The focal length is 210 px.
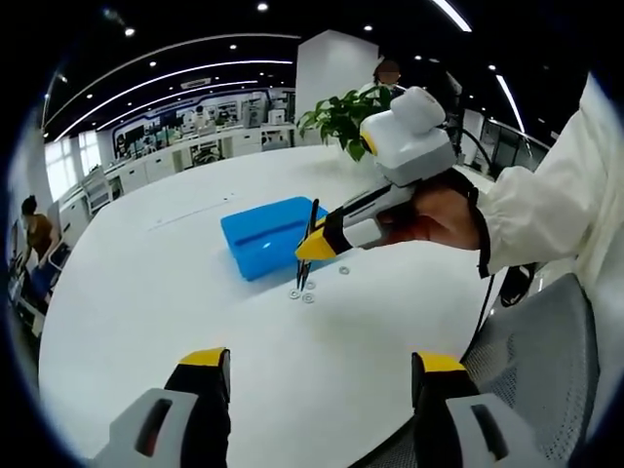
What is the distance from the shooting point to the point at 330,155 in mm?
904

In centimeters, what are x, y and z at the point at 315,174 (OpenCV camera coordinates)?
(-2.6, -26.3, 67.1)

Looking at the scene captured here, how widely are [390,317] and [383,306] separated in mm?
18

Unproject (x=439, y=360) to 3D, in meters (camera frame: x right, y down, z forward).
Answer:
(0.061, 0.057, 0.084)

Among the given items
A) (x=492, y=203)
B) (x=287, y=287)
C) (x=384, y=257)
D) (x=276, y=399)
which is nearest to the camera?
(x=492, y=203)

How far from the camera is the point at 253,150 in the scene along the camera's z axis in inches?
90.23

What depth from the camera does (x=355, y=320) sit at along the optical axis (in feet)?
0.795

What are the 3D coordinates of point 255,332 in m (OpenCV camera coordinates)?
(-0.079, 0.097, 0.221)

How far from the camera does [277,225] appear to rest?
0.383 metres

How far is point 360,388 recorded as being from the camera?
175mm

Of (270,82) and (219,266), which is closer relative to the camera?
(219,266)

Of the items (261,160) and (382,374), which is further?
(261,160)

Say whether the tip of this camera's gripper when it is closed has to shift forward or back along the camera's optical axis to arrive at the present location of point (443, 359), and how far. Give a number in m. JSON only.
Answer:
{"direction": "back", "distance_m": 0.031}

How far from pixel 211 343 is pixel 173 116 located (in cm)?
513.5

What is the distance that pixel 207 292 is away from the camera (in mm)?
261

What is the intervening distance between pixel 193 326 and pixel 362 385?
0.709 ft

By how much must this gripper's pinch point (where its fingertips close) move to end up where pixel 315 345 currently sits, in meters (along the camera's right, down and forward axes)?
(-0.012, 0.048, 0.099)

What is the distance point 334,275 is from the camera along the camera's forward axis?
11.89 inches

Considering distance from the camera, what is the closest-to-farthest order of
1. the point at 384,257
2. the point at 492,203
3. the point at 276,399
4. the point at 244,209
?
the point at 492,203 < the point at 276,399 < the point at 384,257 < the point at 244,209

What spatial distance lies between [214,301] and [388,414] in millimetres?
256

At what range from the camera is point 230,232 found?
1.086 ft

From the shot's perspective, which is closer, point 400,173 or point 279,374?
point 400,173

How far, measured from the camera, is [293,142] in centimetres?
349.8

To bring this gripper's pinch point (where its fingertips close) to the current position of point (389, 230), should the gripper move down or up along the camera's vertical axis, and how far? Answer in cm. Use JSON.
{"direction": "up", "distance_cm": 7.7}

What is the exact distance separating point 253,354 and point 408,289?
0.227 metres

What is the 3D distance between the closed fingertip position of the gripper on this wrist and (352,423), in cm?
11.3

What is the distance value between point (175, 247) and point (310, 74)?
10.626 ft
